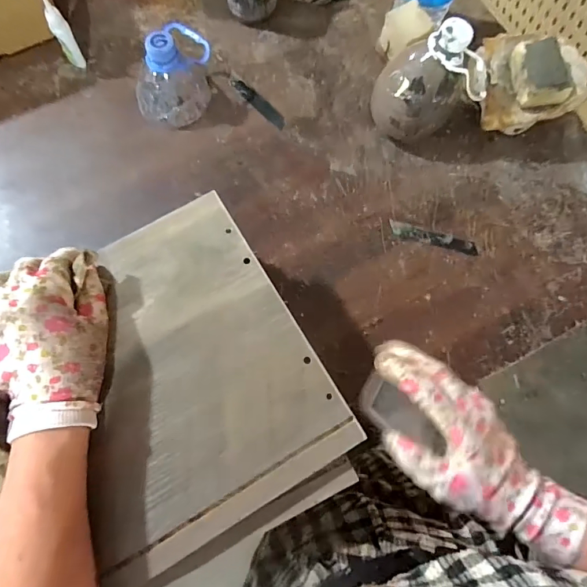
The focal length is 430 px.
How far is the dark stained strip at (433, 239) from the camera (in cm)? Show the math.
Endpoints: (390, 228), (477, 248)
Actual size ≈ 10.1 cm
Apparent size = √((477 - 390)² + (248 - 228)²) = 89 px
Depth = focal length × actual size / apparent size = 430 × 10.1 / 89 = 48.8 cm
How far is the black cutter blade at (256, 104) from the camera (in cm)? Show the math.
Endpoints: (231, 78), (284, 126)
Actual size ≈ 9.0 cm
Apparent size = √((284 - 231)² + (126 - 78)²) = 72 px
Depth = focal length × actual size / apparent size = 430 × 9.0 / 72 = 53.8 cm
